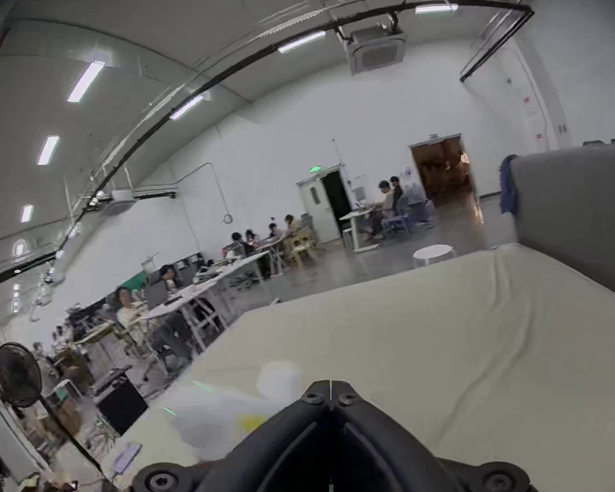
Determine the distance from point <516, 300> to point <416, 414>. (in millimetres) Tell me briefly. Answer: Estimated: 590mm.
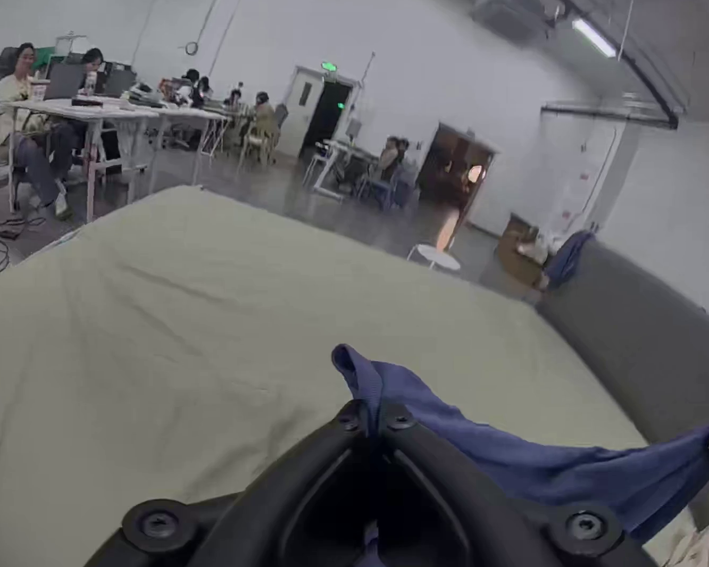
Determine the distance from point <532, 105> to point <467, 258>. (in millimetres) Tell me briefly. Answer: Estimated: 5064mm.
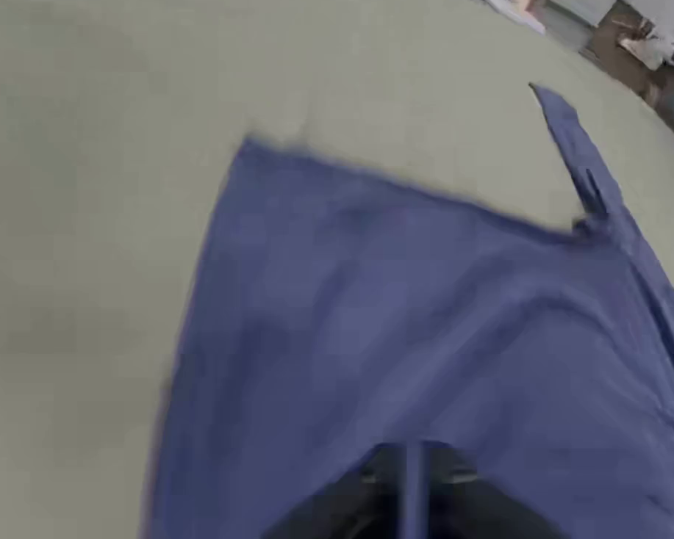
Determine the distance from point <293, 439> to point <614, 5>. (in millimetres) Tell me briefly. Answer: Estimated: 6013mm.
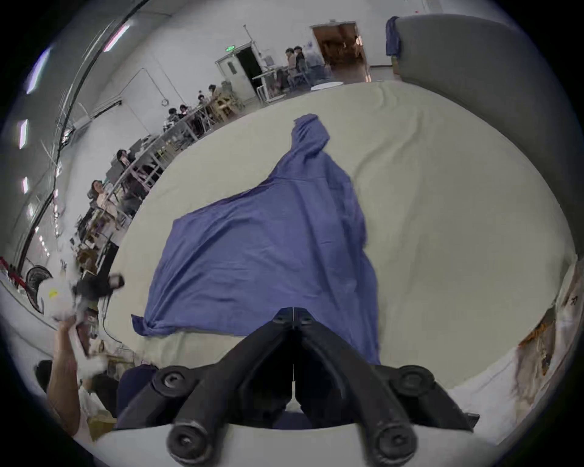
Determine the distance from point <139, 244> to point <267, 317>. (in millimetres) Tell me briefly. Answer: Estimated: 695mm.
